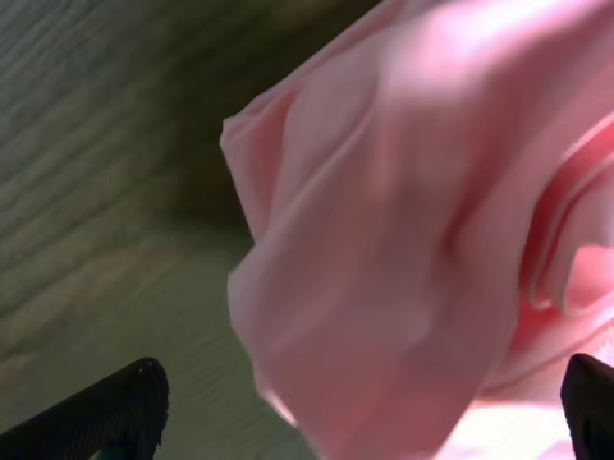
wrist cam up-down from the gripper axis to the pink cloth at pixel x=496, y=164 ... 4.3 cm up.
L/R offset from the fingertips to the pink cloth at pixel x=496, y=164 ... 3.4 cm right.
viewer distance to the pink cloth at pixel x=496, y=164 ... 9.9 cm.
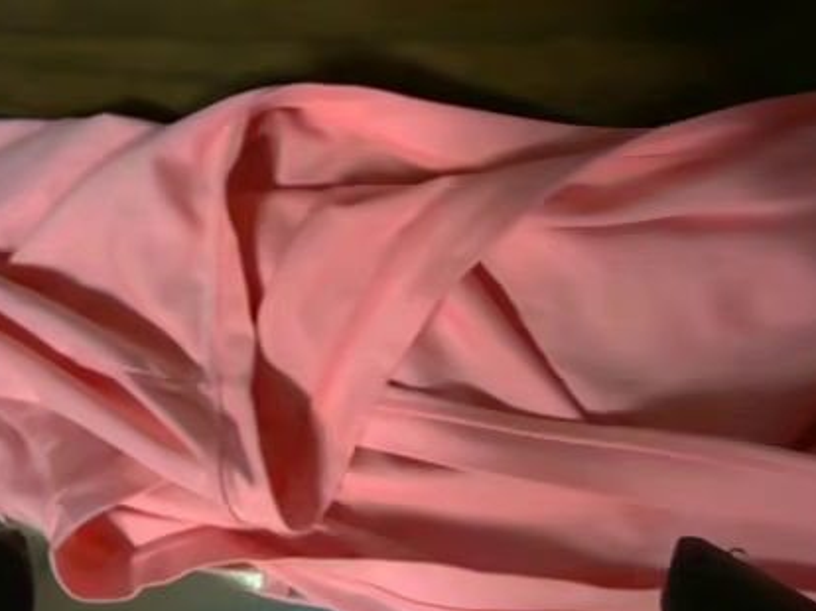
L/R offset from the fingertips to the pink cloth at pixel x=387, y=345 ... 1.2 cm right.
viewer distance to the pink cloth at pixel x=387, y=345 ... 20.8 cm.
